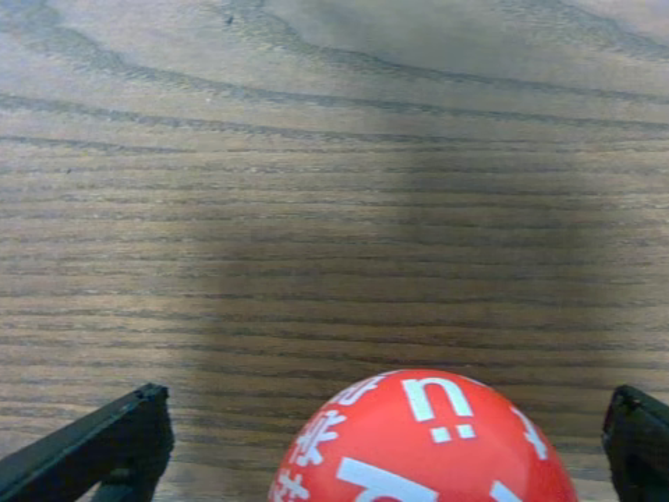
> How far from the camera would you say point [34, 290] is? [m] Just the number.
0.154
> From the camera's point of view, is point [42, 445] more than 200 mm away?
no
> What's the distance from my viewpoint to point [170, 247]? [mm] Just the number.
152
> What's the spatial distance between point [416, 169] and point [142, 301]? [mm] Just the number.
96
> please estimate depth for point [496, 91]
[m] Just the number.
0.150
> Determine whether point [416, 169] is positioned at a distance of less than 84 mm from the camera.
no
